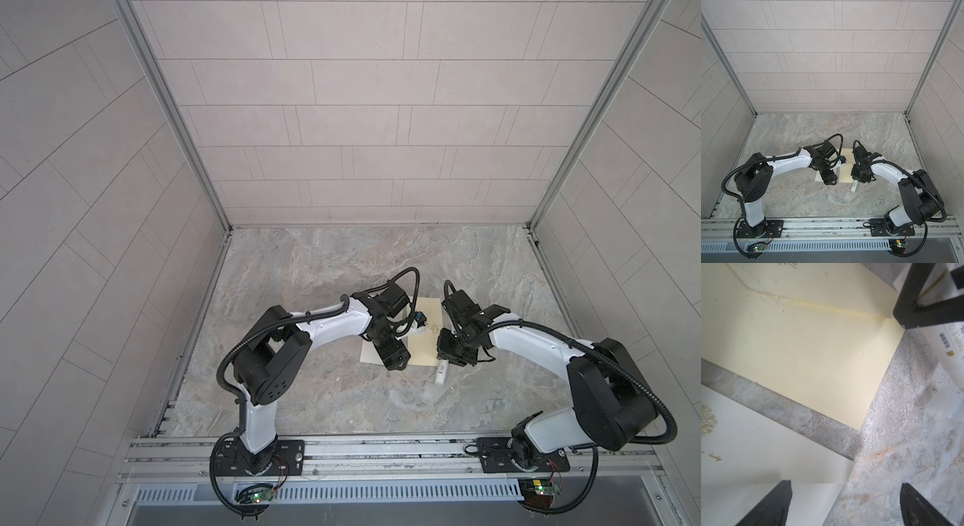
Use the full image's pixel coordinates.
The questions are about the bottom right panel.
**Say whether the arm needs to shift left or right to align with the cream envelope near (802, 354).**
Going by the photo, left.

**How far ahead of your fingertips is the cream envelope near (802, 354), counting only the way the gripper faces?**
Something like 51 millimetres.

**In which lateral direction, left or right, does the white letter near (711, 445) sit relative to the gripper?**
Left, I think.

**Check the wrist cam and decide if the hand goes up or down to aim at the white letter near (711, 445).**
Shift up.

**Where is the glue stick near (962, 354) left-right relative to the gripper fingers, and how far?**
81 millimetres right or so.

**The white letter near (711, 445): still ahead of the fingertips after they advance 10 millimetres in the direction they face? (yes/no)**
yes

